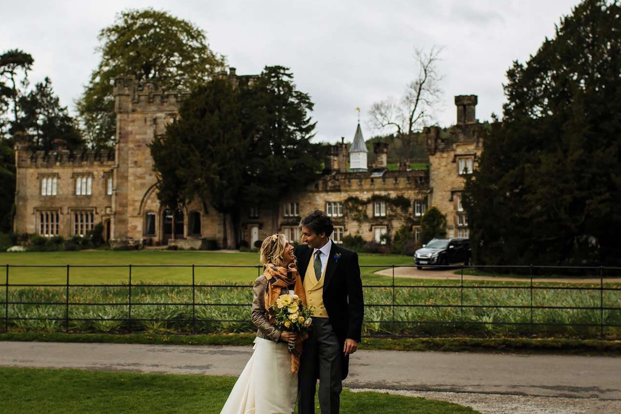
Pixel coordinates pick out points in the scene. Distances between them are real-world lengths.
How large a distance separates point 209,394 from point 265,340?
333cm

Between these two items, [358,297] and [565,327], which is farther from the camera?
[565,327]

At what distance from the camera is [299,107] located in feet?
178

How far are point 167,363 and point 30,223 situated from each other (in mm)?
53918

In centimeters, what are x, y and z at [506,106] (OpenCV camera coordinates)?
(856, -438, 3358)

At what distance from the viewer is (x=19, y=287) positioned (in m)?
20.7

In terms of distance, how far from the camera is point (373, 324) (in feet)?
48.2

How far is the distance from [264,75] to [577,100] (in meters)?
27.8

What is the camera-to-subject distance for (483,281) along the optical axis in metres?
20.5

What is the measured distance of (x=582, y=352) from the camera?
13.2 m

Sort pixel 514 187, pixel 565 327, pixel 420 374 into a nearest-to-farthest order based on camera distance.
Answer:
pixel 420 374
pixel 565 327
pixel 514 187

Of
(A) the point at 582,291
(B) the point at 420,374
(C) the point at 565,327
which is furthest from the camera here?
(A) the point at 582,291

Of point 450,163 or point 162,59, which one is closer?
point 450,163

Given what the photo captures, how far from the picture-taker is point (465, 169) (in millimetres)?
47581

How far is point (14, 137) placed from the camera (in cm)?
6385

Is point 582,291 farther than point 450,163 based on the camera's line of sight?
No

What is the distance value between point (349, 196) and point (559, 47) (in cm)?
2312

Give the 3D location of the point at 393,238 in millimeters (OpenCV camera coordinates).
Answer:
(5527, 2085, 50906)

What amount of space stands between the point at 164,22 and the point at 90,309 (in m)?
46.7

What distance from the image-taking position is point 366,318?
1513 cm

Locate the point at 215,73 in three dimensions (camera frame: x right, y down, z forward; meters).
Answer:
(-7.62, -10.63, 61.04)

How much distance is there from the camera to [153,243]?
56.0 m

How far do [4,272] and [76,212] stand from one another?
3184cm
